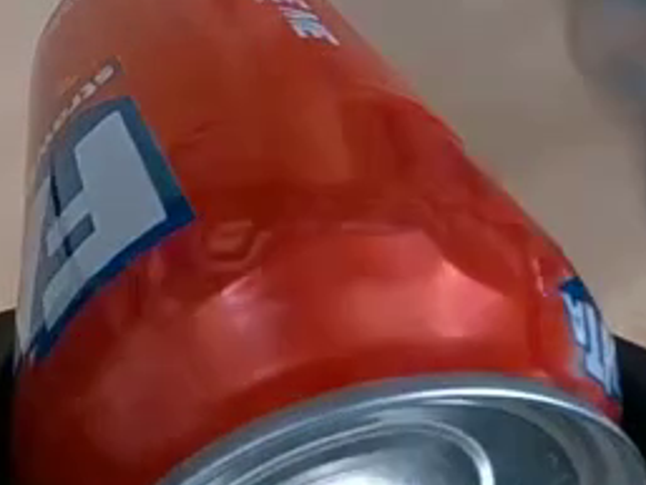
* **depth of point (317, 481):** 7.2 centimeters.
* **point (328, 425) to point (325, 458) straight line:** 0.7 centimeters.
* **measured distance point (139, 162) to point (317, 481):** 3.5 centimeters.
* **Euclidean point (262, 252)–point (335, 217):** 0.7 centimeters.
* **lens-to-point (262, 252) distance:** 6.7 centimeters.
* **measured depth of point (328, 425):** 6.5 centimeters.
